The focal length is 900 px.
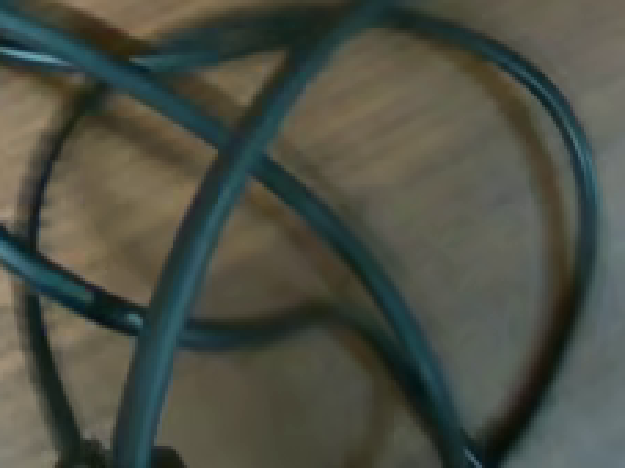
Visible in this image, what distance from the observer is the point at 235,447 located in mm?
152

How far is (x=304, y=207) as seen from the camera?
14.7 cm

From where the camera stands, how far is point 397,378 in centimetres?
16.3

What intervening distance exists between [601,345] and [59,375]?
10.0 centimetres

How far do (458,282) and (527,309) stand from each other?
1.5 cm

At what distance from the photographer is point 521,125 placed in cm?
16.5

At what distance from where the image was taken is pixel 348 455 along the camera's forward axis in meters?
0.161

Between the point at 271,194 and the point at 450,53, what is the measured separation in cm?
3.9

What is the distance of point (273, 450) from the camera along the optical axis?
0.509 feet

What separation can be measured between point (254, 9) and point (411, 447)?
3.19 inches

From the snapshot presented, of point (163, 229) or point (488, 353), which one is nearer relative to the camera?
point (163, 229)

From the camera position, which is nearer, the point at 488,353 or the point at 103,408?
the point at 103,408

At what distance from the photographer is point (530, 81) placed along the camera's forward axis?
6.40 inches

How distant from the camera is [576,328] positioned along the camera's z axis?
17.6 centimetres

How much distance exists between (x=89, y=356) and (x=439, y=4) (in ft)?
0.270

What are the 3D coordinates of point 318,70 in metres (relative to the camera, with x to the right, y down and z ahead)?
(0.000, -0.027, 0.147)

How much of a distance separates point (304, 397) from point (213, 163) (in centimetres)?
4.4

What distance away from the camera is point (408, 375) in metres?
0.163

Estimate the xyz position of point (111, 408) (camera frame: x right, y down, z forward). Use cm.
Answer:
(-3.2, 2.8, 14.3)

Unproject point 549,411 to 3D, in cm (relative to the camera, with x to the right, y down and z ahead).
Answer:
(4.2, 3.2, 17.6)
